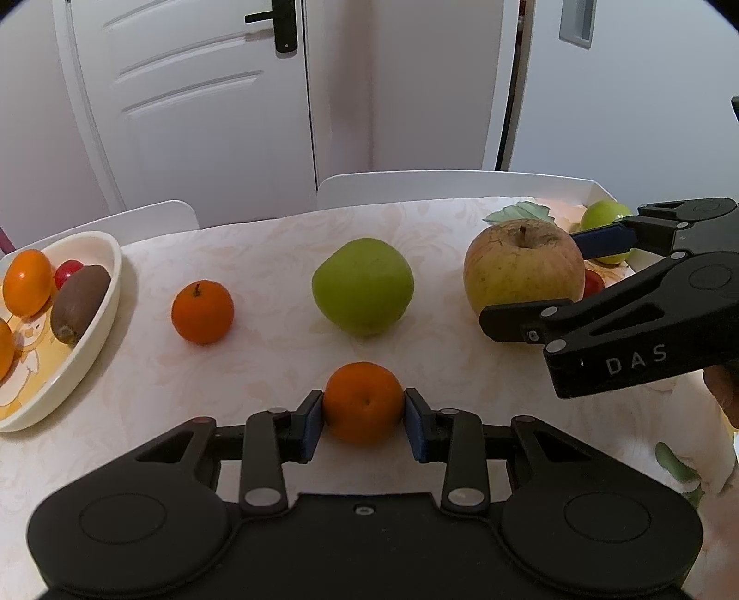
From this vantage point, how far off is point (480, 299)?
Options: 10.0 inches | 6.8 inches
6.8 inches
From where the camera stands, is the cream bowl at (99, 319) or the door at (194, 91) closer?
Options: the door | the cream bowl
the cream bowl
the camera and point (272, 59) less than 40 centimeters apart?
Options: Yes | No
No
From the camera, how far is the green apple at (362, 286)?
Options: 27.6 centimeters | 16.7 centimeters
16.7 centimeters
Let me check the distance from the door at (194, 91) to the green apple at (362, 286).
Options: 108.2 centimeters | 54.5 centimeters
108.2 centimeters
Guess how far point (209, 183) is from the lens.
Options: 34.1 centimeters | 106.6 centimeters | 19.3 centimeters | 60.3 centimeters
106.6 centimeters
